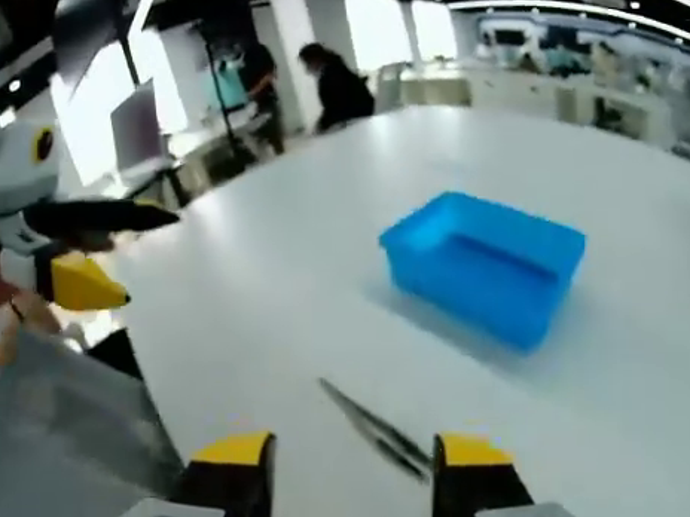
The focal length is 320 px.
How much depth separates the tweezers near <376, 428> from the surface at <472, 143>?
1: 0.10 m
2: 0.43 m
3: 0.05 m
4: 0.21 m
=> 2
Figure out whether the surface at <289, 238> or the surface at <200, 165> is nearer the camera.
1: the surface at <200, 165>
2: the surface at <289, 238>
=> 2
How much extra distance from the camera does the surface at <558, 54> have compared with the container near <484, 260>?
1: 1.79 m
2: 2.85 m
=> 2
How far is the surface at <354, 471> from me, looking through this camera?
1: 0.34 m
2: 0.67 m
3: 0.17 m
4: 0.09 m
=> 3
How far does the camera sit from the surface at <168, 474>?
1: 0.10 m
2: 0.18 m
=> 2
